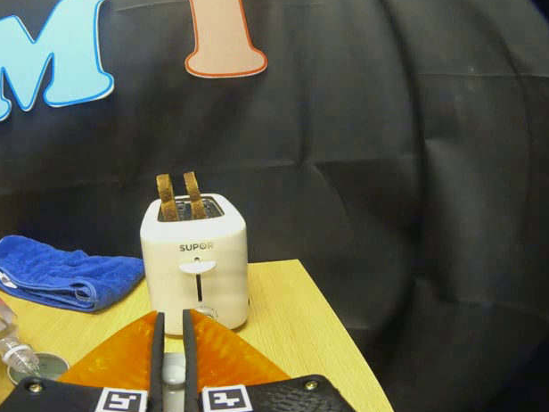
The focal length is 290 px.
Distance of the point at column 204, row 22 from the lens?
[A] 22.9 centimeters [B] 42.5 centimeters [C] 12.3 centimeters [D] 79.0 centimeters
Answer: B
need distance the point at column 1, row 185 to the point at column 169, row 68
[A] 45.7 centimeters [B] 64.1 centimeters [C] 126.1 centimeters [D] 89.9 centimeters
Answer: A
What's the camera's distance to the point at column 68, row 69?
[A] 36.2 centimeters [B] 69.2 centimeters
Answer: A
